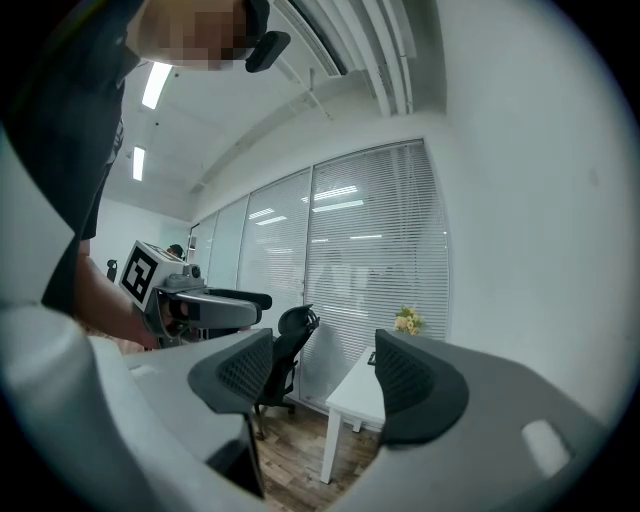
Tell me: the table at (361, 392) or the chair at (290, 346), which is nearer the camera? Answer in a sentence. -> Comparing how far the table at (361, 392) and the chair at (290, 346) are from the camera, the nearer is the table.
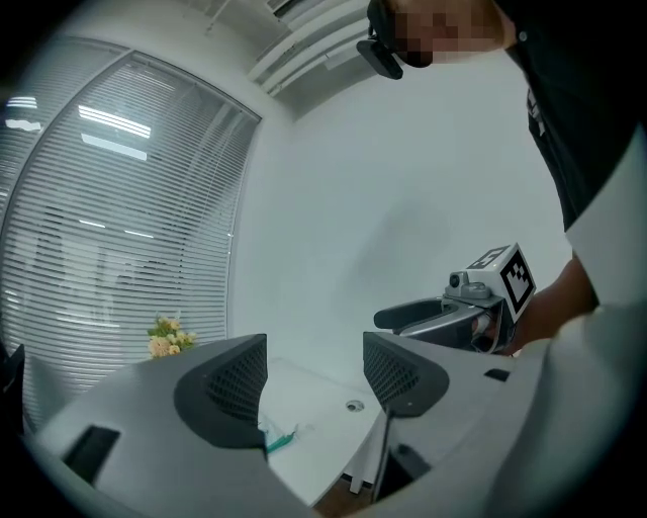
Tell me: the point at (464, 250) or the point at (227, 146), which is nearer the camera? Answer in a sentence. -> Comparing how far the point at (464, 250) and the point at (227, 146) are from the camera, the nearer is the point at (464, 250).
